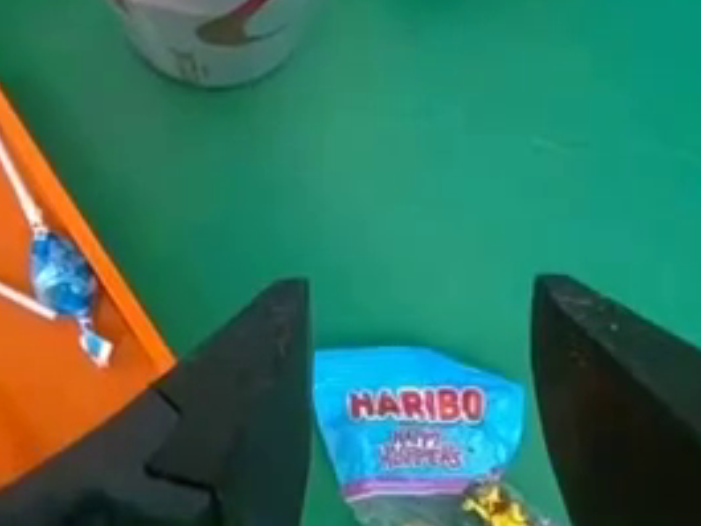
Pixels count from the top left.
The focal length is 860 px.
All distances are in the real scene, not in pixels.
Any idea how far the spot at pixel [1, 35] is from the spot at pixel [331, 183]?
12.0 cm.
What depth does the camera see the spot at pixel [331, 183] at?
29.1 cm.
Is the spot at pixel [501, 27] less than 60 cm from the camera? Return a boolean.
True
Camera-to-spot at pixel [1, 35] range?
27.4 cm.
Is the spot at pixel [271, 19] nearer the camera than the spot at pixel [416, 384] is? Return a boolean.
True
What is the distance between the camera and the spot at pixel [562, 91]?
29.9 cm.
How far are the spot at pixel [501, 27] and the spot at pixel [562, 91] from each other?
3.1 cm.
Camera distance of the spot at pixel [83, 395]?
28.1 cm.
